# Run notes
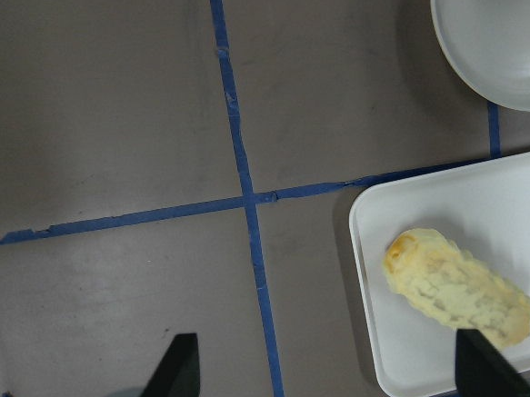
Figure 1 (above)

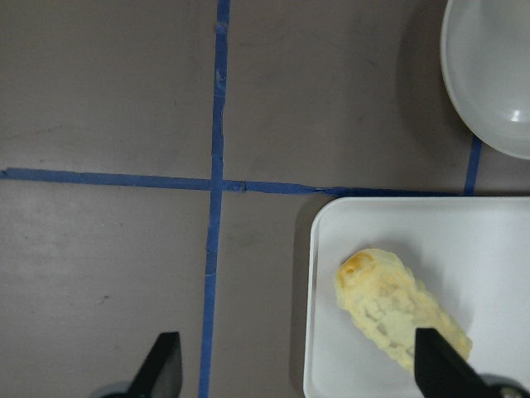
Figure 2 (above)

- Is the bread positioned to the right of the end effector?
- Yes
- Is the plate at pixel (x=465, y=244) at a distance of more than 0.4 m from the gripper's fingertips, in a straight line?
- No
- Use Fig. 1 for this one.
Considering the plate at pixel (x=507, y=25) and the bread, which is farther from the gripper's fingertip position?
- The plate
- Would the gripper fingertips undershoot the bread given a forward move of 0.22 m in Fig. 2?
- No
